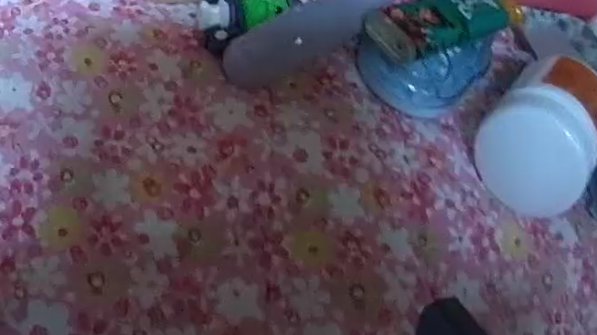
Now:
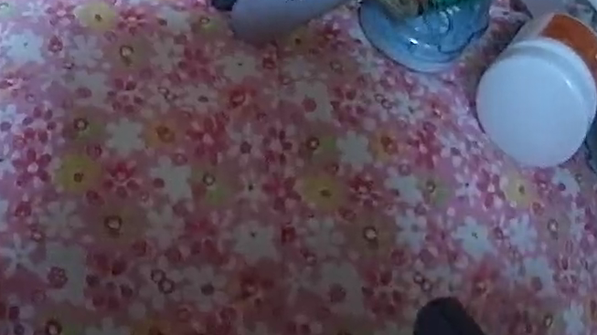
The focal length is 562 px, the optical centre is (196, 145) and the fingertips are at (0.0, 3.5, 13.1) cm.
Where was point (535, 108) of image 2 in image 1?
[534, 160]
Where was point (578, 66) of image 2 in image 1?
[579, 115]
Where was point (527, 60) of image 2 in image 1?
[527, 110]
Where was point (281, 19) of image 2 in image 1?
[274, 64]
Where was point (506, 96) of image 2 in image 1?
[505, 147]
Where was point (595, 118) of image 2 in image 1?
[596, 166]
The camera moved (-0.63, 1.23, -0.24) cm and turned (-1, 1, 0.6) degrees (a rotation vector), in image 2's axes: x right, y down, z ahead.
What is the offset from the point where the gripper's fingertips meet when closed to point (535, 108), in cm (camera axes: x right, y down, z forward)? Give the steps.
Same point in image 1: (534, 160)
Lens distortion: too large to triangulate
Depth by eye ≈ 15.3 cm
Right of the camera ≈ 10.7 cm
Down from the camera ≈ -1.1 cm
Offset = (right, down, depth) − fingertips = (10.7, -1.1, 15.3) − (0.0, 3.5, 13.1) = (10.7, -4.6, 2.2) cm
Between the fingers? no
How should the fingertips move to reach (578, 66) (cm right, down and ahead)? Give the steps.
Same point in image 1: (579, 115)
Lens distortion: too large to triangulate
Depth by eye ≈ 14.6 cm
Right of the camera ≈ 12.1 cm
Down from the camera ≈ -2.5 cm
Offset = (right, down, depth) − fingertips = (12.1, -2.5, 14.6) − (0.0, 3.5, 13.1) = (12.1, -6.0, 1.5) cm
Between the fingers? no
